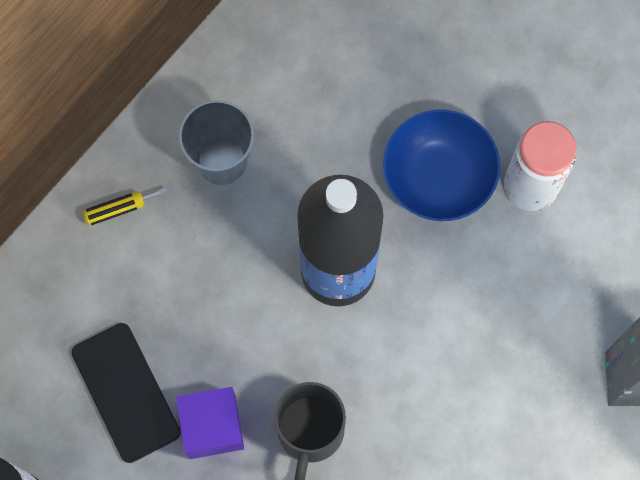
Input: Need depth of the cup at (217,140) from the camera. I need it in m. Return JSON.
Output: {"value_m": 1.8}
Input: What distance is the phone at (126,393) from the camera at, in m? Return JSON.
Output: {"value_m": 1.7}
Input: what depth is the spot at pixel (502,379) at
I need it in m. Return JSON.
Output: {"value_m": 1.7}
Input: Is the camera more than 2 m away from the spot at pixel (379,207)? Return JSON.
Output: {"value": false}
